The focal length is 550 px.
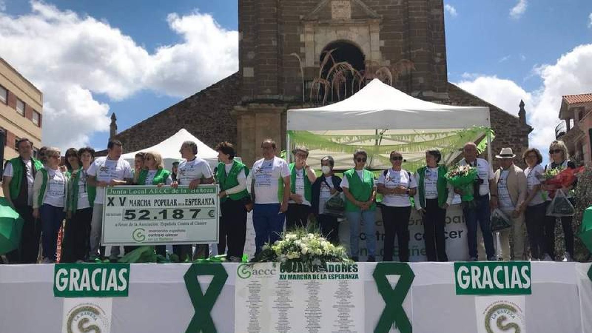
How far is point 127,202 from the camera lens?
23.6 ft

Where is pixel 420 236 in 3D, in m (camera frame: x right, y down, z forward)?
(1.90, 1.06, 8.47)

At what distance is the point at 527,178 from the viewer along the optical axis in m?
7.96

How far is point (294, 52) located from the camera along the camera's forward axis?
20344 millimetres

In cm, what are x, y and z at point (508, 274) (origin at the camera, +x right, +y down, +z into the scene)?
(235, 119, 612)

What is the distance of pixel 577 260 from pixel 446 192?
2.31 metres

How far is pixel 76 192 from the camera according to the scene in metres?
7.79

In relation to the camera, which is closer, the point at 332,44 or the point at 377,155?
the point at 377,155

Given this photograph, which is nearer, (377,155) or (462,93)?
(377,155)

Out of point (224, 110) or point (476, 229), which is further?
point (224, 110)

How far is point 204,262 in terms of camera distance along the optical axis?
20.9ft

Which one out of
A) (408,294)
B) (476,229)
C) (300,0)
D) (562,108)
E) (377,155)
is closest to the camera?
(408,294)

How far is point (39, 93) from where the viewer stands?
50656mm

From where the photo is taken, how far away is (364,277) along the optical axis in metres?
6.11

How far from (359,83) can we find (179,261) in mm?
12875

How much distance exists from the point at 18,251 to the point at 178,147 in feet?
24.6

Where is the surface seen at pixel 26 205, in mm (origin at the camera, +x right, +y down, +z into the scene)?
(-3830, 562, 7883)

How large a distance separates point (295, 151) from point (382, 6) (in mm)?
13748

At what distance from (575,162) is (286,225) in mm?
4442

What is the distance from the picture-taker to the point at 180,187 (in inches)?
281

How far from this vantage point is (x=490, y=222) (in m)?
7.88

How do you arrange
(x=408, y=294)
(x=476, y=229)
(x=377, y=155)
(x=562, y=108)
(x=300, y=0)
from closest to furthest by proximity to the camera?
(x=408, y=294) < (x=476, y=229) < (x=377, y=155) < (x=300, y=0) < (x=562, y=108)

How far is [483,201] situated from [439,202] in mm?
613
